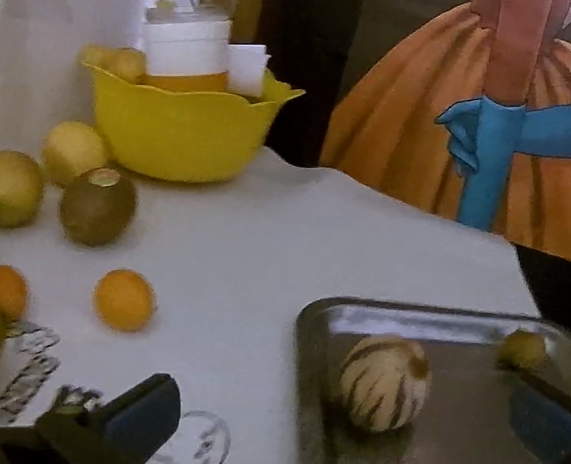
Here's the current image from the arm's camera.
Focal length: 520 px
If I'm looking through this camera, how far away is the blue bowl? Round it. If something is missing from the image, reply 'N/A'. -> N/A
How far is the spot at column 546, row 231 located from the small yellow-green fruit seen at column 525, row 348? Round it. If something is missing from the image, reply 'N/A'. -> 57 centimetres
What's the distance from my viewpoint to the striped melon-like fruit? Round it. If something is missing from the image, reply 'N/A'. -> 24 centimetres
